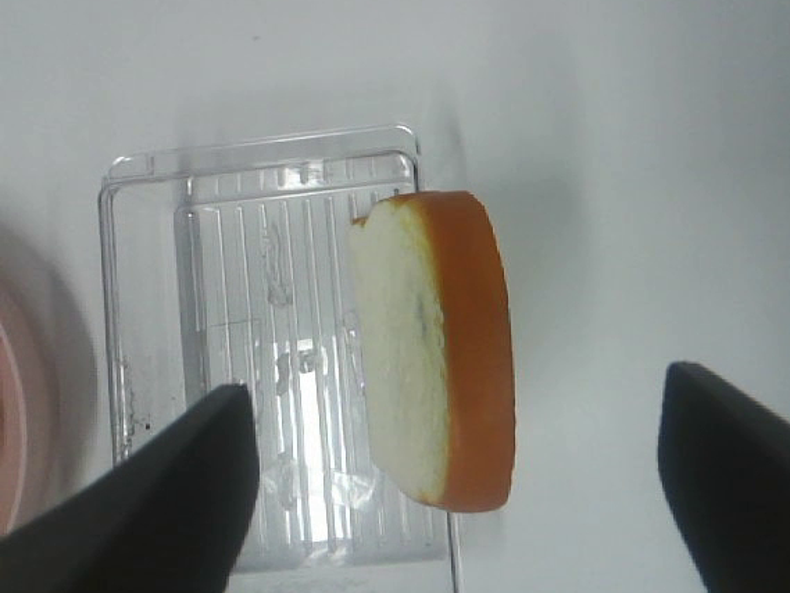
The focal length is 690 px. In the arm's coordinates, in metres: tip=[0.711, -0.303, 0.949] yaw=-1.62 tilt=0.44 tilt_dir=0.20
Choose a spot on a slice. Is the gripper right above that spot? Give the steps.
Slice: pixel (431, 285)
Spot straight below the gripper: (468, 376)
Error right in the picture: about -0.011 m
Error up in the picture: about 0.024 m
Picture right, in the arm's axes = (cos(yaw), sin(yaw)) = (cos(-1.62), sin(-1.62)) = (-0.049, -0.999)
Picture up, in the arm's axes = (-sin(yaw), cos(yaw)) = (0.999, -0.049)
Move = error right * picture right + error up * picture up = -0.011 * (-0.049, -0.999) + 0.024 * (0.999, -0.049) = (0.025, 0.010) m
New position = tip + move = (0.711, -0.303) + (0.025, 0.010) = (0.736, -0.293) m
Distance to move = sqrt(0.025^2 + 0.010^2) = 0.027 m
Lined up (within 0.02 m)? 0.027 >= 0.02, so no
